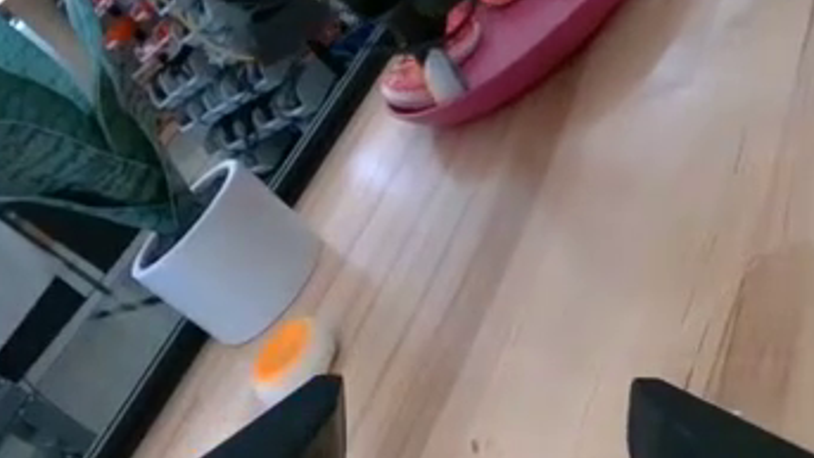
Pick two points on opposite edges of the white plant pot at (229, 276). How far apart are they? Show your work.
Real span ≈ 9.0 cm
Opposite edges: (181, 315), (279, 202)
Span in pixels = √((279 - 181)² + (315 - 202)²) = 150 px
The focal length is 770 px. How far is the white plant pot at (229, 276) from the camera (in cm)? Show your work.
Distance from the camera = focal length · real span / span in pixels = 770 · 9.0 / 150 = 46.2 cm
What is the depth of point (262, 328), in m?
0.467
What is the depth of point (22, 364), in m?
3.659
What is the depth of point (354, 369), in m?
0.362
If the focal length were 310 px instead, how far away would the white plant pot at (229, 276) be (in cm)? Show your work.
Distance from the camera = focal length · real span / span in pixels = 310 · 9.0 / 150 = 18.6 cm
